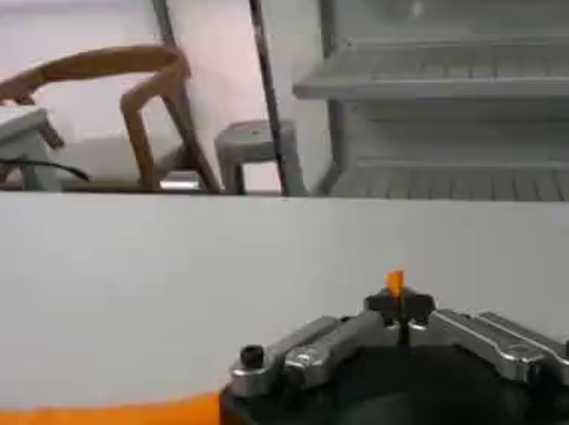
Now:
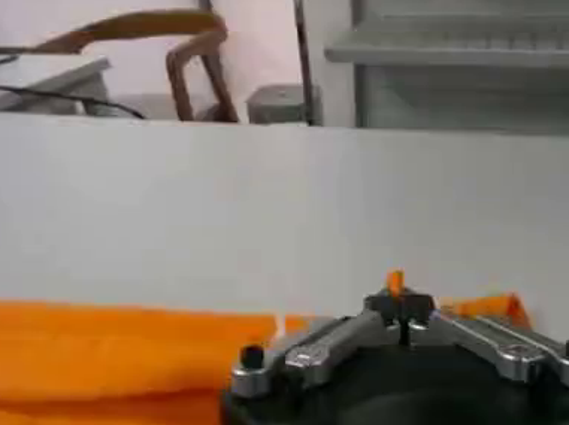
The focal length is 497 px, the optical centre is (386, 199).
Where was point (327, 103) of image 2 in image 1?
[301, 140]
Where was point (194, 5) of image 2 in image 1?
[155, 38]
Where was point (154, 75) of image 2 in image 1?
[109, 117]
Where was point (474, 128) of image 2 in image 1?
[459, 160]
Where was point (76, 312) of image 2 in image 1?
out of view
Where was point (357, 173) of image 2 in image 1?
[321, 271]
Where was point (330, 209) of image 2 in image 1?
[282, 336]
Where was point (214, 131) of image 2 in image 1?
[145, 209]
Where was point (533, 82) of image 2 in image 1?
[520, 109]
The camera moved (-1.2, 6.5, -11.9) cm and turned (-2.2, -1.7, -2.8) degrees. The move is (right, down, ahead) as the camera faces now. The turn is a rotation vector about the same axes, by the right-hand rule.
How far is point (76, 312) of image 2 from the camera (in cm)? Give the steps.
In image 1: out of view, so can't triangulate
Estimated depth ≈ 33.2 cm
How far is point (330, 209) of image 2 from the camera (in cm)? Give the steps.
In image 1: (282, 336)
Lens distortion: small
Without the rotation = (282, 336) rotated by (2.2, 1.7, 2.8) degrees = (292, 310)
Shift in y = 310 − 209 = 101 px
Pixels from centre = 310 − 199 = 111 px
Depth = (focal length × move down − pixels from centre × move ahead) ÷ shift = (497 × 6.5 − 111 × (-11.9)) ÷ 101 = (3230.5 − (-1320.9)) ÷ 101 = 4551.4 ÷ 101 = 45.1 cm
